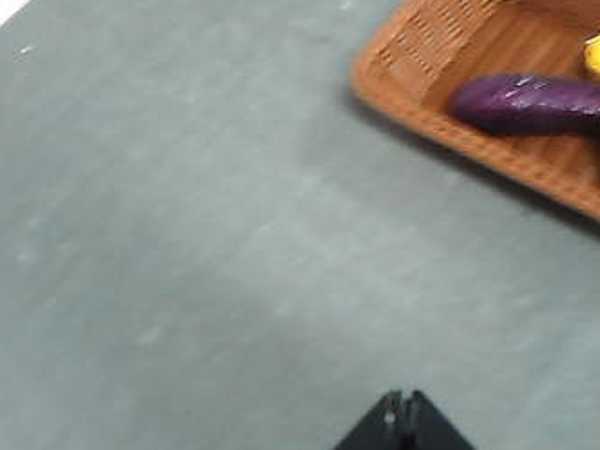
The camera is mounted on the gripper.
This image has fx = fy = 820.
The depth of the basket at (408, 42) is 61cm.
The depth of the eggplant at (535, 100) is 55cm.
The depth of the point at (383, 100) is 58cm.
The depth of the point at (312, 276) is 59cm.
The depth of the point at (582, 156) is 56cm.
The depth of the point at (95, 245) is 66cm.
